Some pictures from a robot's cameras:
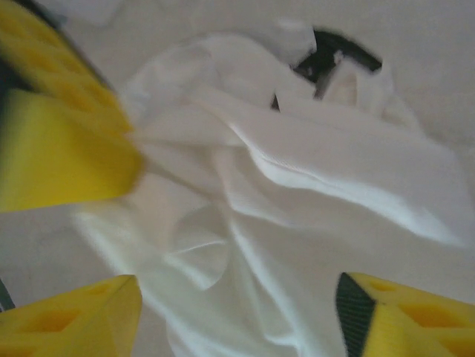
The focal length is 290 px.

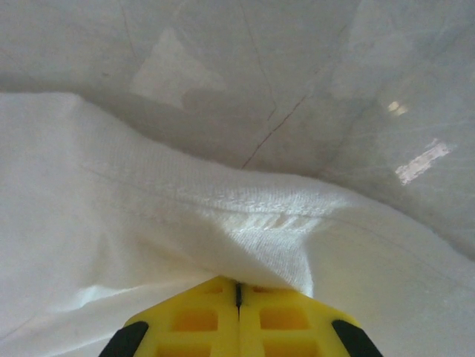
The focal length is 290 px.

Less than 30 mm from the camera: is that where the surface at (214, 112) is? nope
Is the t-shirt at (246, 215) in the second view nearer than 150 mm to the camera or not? yep
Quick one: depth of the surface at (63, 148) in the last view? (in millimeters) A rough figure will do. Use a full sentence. The surface at (63, 148) in the last view appears at a camera distance of 70 mm.
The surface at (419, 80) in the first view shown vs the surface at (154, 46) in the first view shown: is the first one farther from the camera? nope
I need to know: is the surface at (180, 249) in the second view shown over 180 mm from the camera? nope
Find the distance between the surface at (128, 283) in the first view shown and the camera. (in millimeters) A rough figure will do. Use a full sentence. Along the camera's viewing axis, the surface at (128, 283) in the first view shown is 86 mm out.
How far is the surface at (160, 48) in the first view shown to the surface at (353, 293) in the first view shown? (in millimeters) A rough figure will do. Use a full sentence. Measured point to point, the surface at (160, 48) in the first view shown and the surface at (353, 293) in the first view shown are 413 mm apart.
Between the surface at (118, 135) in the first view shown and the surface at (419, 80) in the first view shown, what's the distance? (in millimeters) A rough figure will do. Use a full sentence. A straight line from the surface at (118, 135) in the first view shown to the surface at (419, 80) in the first view shown would be 248 mm long.
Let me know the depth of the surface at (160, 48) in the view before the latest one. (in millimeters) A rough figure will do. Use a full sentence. In camera coordinates, the surface at (160, 48) in the view before the latest one has a depth of 406 mm.
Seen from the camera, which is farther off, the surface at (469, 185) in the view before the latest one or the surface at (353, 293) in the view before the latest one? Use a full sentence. Comparing the surface at (469, 185) in the view before the latest one with the surface at (353, 293) in the view before the latest one, the object at greater depth is the surface at (469, 185) in the view before the latest one.
